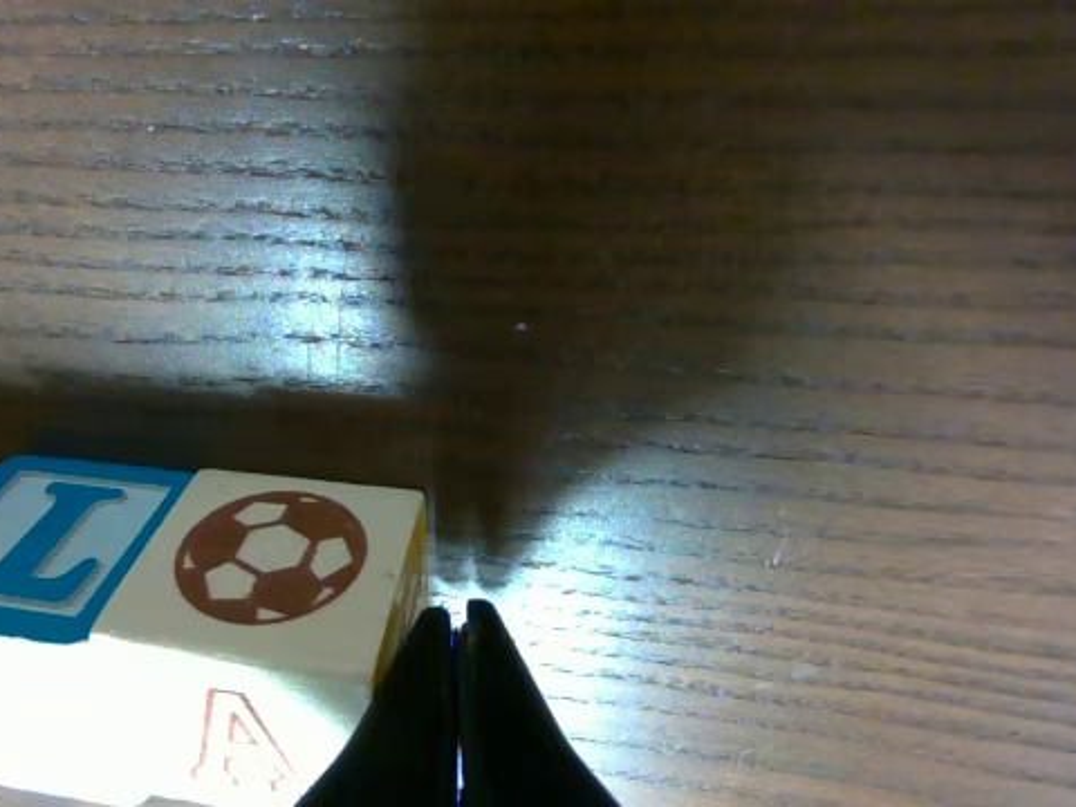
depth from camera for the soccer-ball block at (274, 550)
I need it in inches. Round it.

3

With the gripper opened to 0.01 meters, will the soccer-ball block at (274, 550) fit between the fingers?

no

